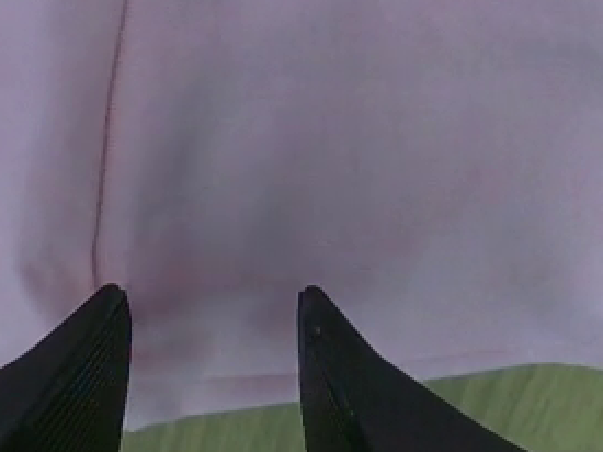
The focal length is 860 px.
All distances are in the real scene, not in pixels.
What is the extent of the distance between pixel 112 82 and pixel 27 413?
2.78 inches

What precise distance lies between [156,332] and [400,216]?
0.05 metres

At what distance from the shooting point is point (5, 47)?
0.462ft

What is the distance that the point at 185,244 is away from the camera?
158 mm

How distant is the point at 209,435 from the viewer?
0.18 metres

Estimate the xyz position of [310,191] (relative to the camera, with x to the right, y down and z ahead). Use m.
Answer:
(0.001, -0.006, 0.150)

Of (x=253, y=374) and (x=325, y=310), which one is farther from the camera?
(x=253, y=374)

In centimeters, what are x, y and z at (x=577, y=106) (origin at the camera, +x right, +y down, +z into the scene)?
(4.4, -1.9, 13.9)

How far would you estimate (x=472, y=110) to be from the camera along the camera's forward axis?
140mm

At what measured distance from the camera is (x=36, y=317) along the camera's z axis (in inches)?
6.68

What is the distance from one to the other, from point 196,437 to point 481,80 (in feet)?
0.32

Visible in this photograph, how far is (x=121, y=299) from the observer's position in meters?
0.14

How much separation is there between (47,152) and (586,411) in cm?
11.3

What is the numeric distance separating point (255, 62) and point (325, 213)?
0.03 metres

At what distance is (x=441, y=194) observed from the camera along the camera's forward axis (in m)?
0.15

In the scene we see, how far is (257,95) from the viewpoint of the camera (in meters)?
0.14

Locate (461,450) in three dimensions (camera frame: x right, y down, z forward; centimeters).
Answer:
(1.4, 2.0, 7.9)

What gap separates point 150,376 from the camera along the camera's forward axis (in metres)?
0.18
